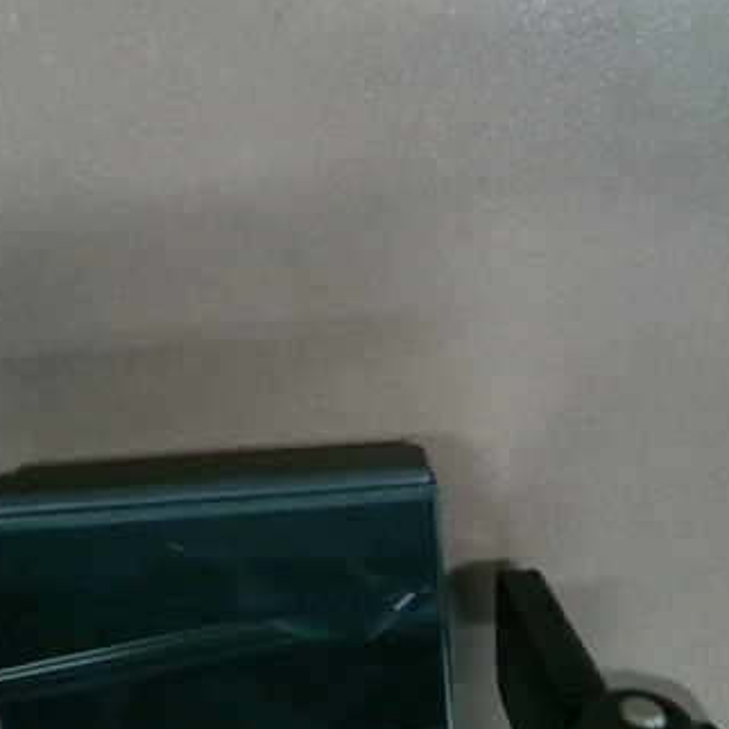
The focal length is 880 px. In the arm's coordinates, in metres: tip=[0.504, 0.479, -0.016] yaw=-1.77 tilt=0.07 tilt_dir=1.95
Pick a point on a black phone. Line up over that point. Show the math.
Black phone: at (207, 632)
Where the gripper would land: (240, 589)
Offset right in the image ~ -0.001 m
Offset up in the image ~ 0.013 m, ignoring height (the point only appears below the landing spot because of the viewpoint)
Image right, in the arm's axes = (cos(yaw), sin(yaw)) = (cos(-1.77), sin(-1.77)) = (-0.198, -0.980)
Image up, in the arm's axes = (-sin(yaw), cos(yaw)) = (0.980, -0.198)
Move = offset right * image right + offset up * image up = -0.001 * (-0.198, -0.980) + 0.013 * (0.980, -0.198) = (0.013, -0.002) m
Target = tip + move = (0.504, 0.479) + (0.013, -0.002) = (0.517, 0.477) m
Length of the move = sqrt(0.013**2 + (-0.002)**2) = 0.013 m
Already lined up (within 0.02 m)? 0.013 < 0.02, so yes
